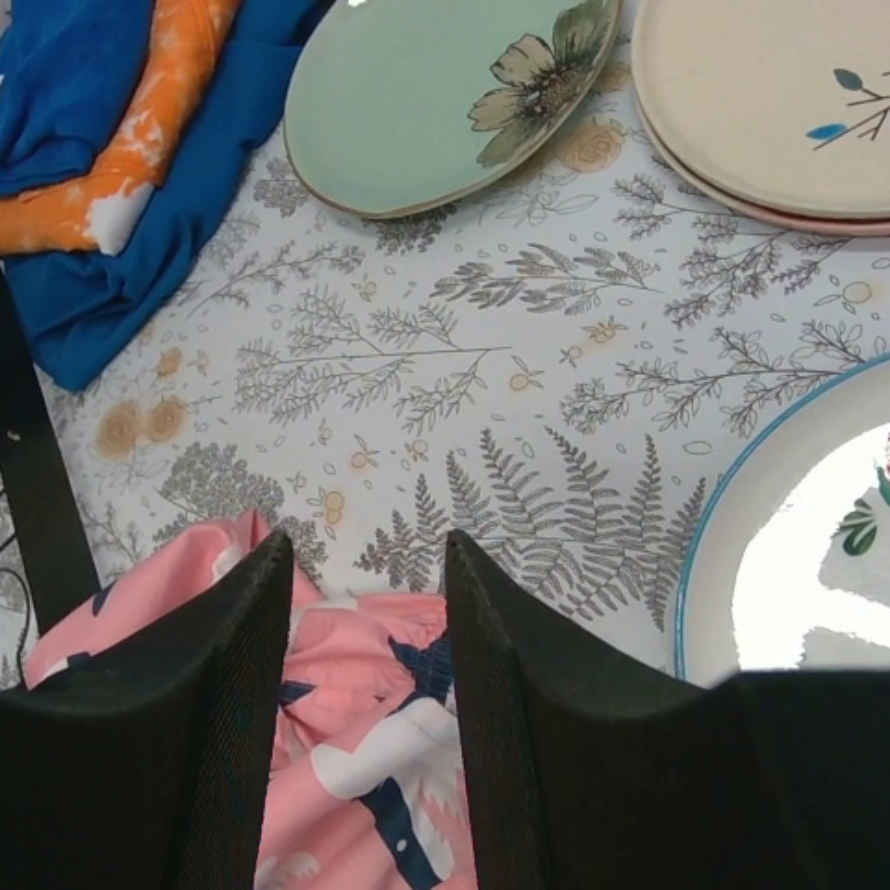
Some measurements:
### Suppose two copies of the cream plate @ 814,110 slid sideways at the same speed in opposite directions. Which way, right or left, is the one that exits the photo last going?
left

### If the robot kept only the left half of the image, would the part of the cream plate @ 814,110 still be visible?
no

